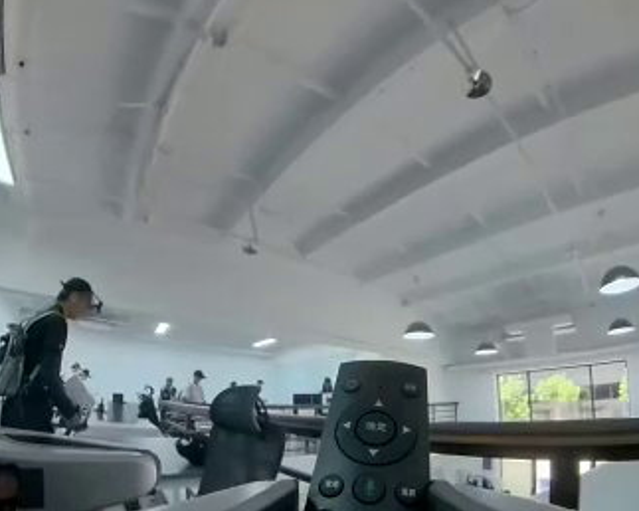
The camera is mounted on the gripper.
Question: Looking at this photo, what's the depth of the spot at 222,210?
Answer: It's about 4281 mm away.

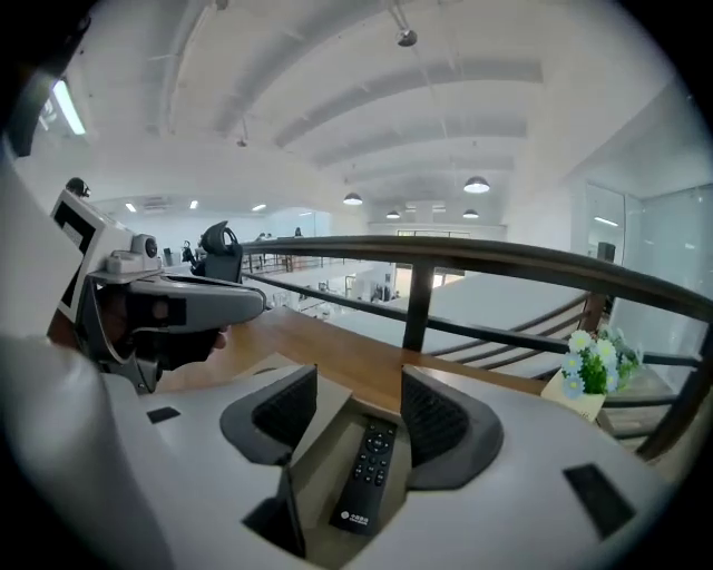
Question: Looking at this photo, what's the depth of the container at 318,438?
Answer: It's about 155 mm away.

